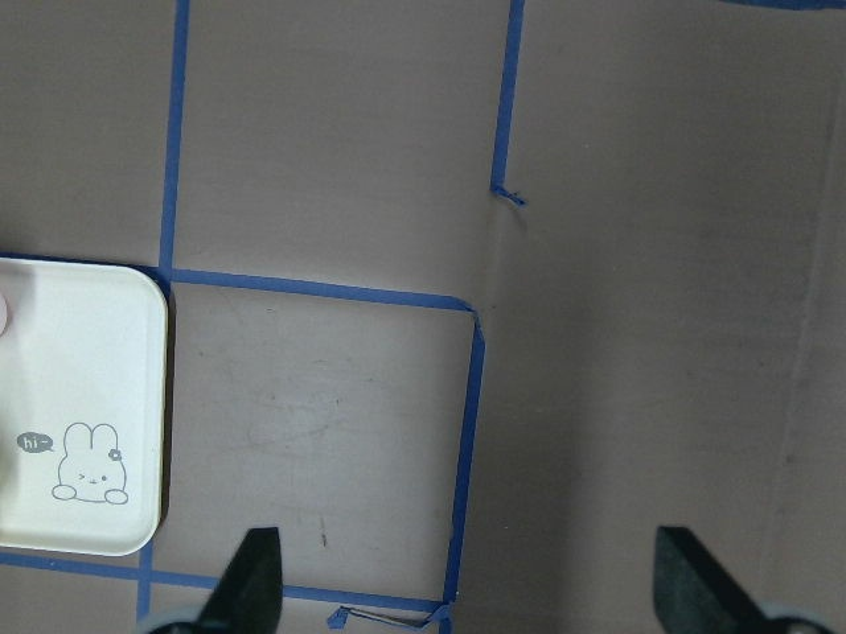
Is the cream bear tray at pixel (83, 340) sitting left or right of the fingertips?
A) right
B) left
B) left
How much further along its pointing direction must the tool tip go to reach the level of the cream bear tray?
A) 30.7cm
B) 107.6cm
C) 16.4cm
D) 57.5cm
A) 30.7cm
